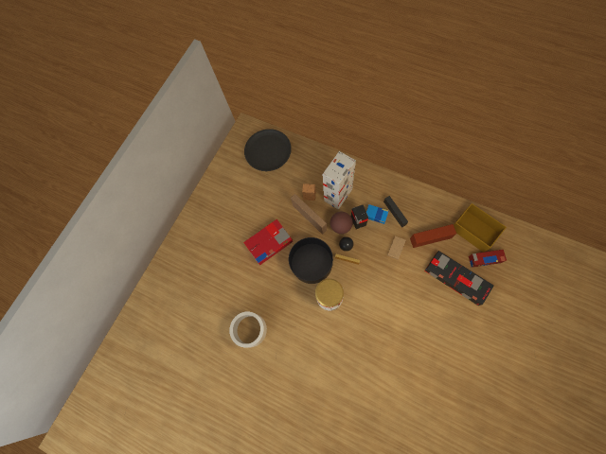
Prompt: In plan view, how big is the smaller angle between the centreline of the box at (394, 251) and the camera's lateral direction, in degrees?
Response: 66

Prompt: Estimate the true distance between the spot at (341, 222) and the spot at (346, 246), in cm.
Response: 7

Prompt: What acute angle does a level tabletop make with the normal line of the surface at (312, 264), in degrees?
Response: 90

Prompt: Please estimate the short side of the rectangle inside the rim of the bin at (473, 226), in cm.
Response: 7

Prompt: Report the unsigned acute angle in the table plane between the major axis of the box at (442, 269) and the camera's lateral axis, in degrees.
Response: 36

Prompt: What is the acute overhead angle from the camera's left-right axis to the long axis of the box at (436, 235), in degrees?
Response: 13

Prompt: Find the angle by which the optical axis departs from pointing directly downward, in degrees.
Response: 18

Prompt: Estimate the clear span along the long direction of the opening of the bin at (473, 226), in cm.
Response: 11

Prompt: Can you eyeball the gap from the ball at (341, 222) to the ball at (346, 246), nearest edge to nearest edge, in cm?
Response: 1

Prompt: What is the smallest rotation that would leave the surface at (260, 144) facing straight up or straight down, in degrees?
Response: 0

